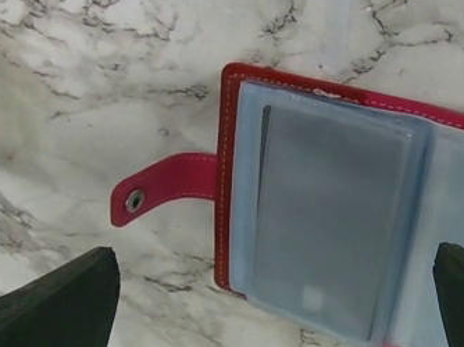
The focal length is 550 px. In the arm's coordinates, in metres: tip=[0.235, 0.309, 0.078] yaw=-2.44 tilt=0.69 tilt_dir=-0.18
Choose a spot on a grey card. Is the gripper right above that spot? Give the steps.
Grey card: pixel (328, 215)
Where the gripper would land: (350, 195)
Gap right in the image ~ -0.008 m
Gap up in the image ~ -0.009 m
Image right, in the arm's axes = (cos(yaw), sin(yaw)) = (cos(-2.44), sin(-2.44)) = (-0.764, -0.645)
Image up, in the arm's axes = (-sin(yaw), cos(yaw)) = (0.645, -0.764)
Move = gap right * image right + gap up * image up = -0.008 * (-0.764, -0.645) + (-0.009) * (0.645, -0.764) = (0.000, 0.012) m
Target = tip + move = (0.235, 0.309) + (0.000, 0.012) = (0.235, 0.321) m
Distance to move = sqrt(0.000**2 + 0.012**2) = 0.012 m
Lined up (within 0.02 m)? 0.012 < 0.02, so yes
